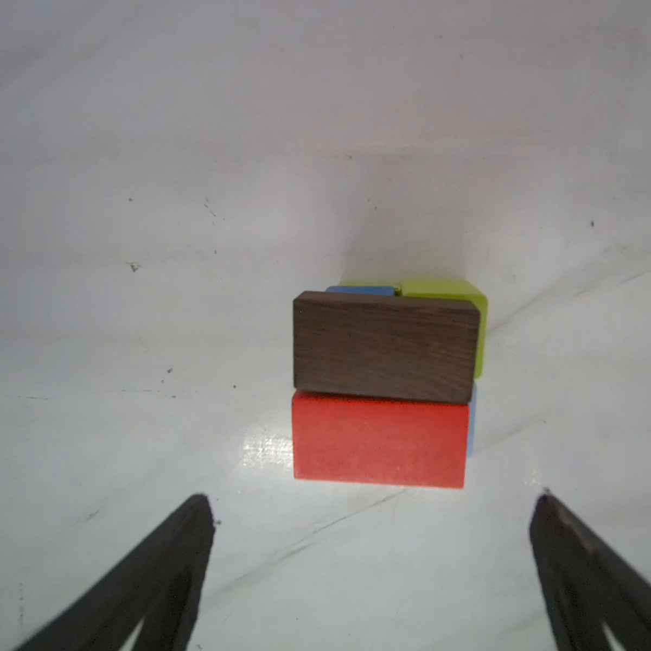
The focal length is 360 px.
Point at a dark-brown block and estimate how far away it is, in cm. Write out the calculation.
Pixel: (380, 346)
Edge pixels: (293, 342), (476, 352)
Size in the image = √((476 − 293)² + (352 − 342)²) = 183 px
True size ≈ 5.9 cm
Distance from the camera = focal length × true size / size in the image = 360 × 5.9 / 183 = 11.6 cm
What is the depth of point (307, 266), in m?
0.174
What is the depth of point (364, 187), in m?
0.164
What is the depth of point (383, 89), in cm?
15.5
